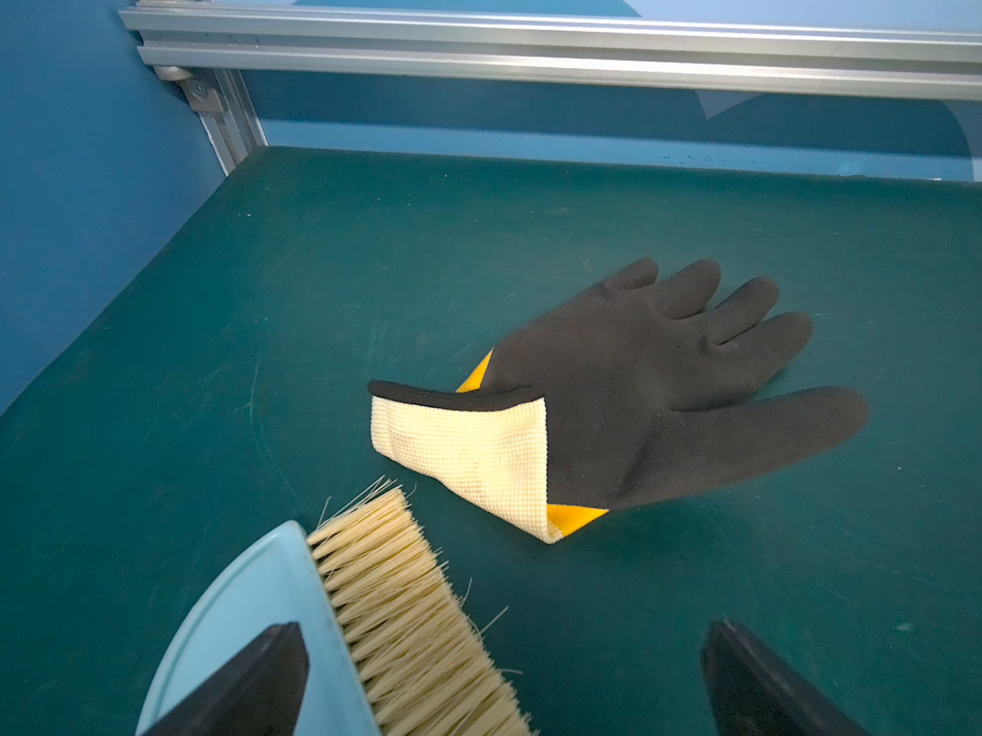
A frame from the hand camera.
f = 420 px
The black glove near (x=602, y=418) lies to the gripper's right.
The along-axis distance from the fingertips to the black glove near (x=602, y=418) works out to 97 mm.
